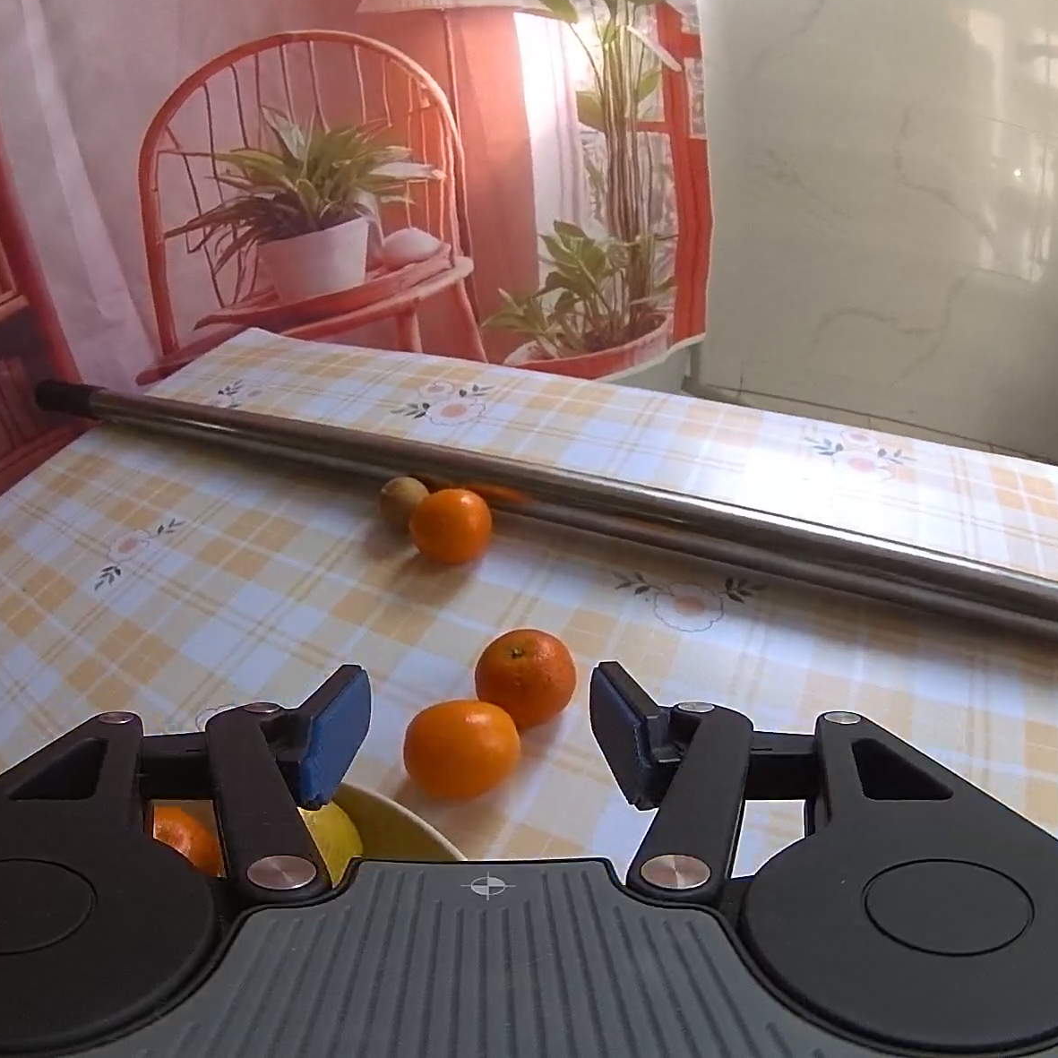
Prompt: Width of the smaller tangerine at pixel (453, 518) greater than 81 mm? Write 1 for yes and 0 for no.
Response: 0

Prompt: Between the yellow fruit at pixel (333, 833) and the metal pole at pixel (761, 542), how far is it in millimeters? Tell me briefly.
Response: Estimated: 214 mm.

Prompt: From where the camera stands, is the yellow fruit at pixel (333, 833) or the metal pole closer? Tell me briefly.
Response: Pretty sure it's the yellow fruit.

